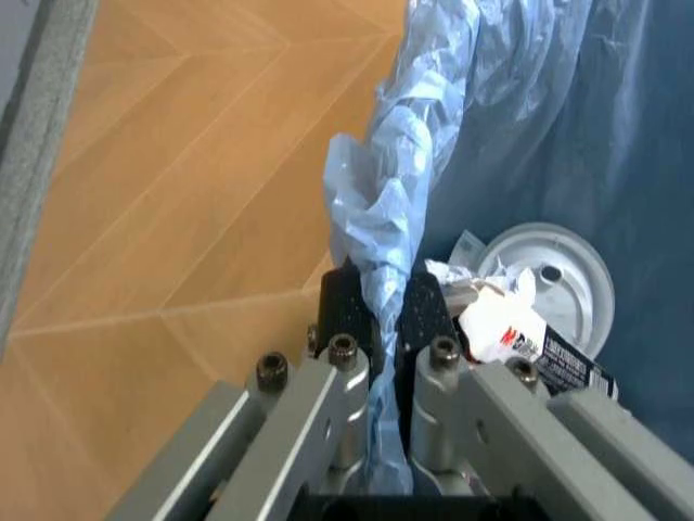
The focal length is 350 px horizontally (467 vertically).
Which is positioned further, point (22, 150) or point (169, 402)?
point (22, 150)

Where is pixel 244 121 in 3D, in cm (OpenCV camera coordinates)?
(-17.6, -18.7, 61.2)

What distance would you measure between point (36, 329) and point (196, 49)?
45.0cm

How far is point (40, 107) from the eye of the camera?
615mm

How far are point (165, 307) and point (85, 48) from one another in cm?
47.8

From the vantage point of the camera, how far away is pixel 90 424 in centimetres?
43.8

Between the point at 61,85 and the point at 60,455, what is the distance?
50.3 cm

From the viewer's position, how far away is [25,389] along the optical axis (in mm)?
453

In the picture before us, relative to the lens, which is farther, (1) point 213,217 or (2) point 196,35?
(2) point 196,35

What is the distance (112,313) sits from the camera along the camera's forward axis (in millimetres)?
490

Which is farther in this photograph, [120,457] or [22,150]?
[22,150]

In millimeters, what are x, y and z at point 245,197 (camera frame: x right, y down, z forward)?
(-158, -79, 556)

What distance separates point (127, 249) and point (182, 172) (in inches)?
4.89

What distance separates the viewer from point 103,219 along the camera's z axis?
1.781ft

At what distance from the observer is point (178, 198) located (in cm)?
55.7

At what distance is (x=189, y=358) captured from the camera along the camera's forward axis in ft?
1.53

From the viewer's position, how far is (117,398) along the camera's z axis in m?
0.45
